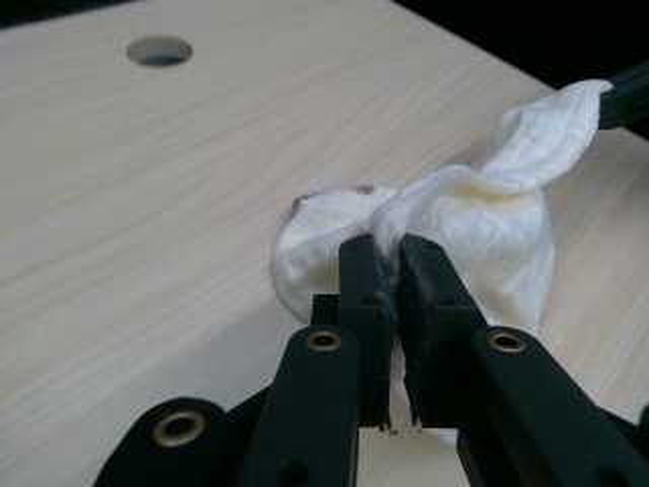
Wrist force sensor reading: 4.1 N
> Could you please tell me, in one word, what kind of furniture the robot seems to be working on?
Table
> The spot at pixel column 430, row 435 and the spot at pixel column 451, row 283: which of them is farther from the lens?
The spot at pixel column 430, row 435.
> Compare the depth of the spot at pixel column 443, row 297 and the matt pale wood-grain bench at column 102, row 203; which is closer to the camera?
The spot at pixel column 443, row 297.
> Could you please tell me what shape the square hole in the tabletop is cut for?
The hole is round, not square
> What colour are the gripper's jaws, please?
Black
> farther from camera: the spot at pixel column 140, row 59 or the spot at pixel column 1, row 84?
The spot at pixel column 140, row 59.
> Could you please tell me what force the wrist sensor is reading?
The wrist force sensor is reading 4.1 N.
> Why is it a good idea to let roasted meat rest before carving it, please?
Resting helps the meat keep more of its juices when it is cut.
